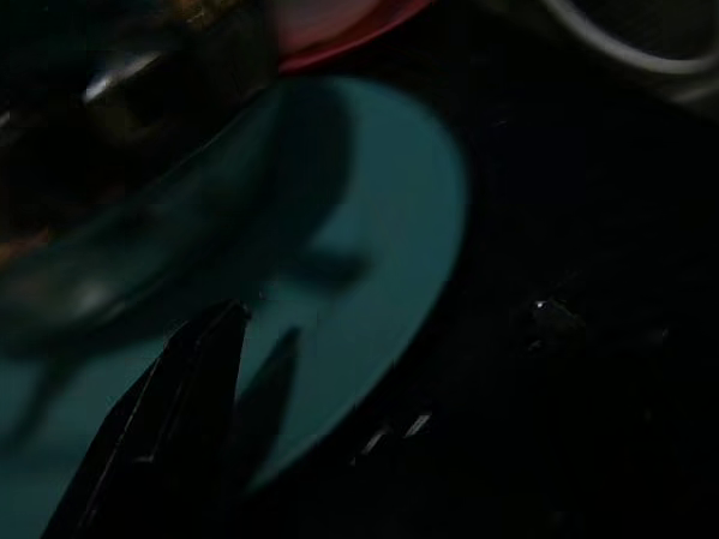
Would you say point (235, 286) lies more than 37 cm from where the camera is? Nope.
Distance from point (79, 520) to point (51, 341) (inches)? Roughly 4.0 in in a straight line.
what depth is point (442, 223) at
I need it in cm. Around 14.4 cm.
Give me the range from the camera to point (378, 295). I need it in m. 0.137 m, roughly.
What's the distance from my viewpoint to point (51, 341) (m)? About 0.147 m from the camera.
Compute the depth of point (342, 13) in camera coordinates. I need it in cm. I'd say 27.6 cm.
